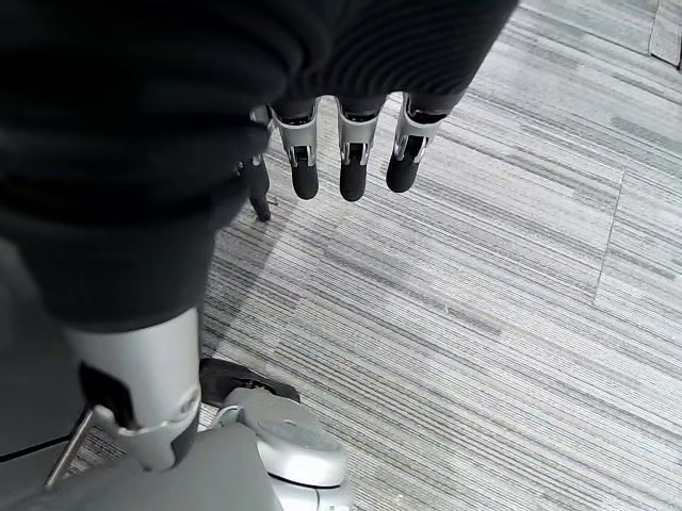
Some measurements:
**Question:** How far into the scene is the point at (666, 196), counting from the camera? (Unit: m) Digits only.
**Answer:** 0.604

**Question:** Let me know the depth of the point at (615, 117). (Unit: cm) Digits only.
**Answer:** 64.9

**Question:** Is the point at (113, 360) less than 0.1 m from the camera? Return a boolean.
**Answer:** true

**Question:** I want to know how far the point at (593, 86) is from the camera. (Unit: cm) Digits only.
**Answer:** 67.0

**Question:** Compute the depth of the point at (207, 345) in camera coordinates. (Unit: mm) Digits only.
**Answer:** 563

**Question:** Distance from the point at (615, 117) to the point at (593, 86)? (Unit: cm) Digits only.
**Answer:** 8.1

